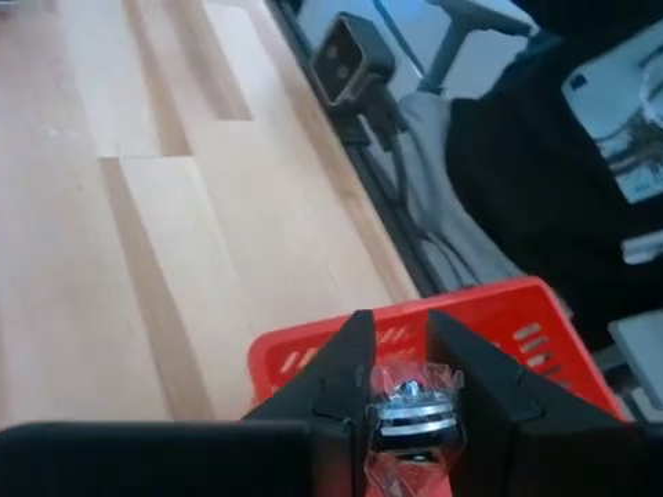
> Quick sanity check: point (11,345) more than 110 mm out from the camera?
yes
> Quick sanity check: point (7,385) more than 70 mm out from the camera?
yes
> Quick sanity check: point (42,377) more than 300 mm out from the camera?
no
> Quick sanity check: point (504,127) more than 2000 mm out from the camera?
no
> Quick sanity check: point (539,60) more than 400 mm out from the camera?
yes
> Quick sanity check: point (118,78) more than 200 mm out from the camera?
yes
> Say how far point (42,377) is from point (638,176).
roughly 636 mm
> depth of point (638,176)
It's 540 mm away.
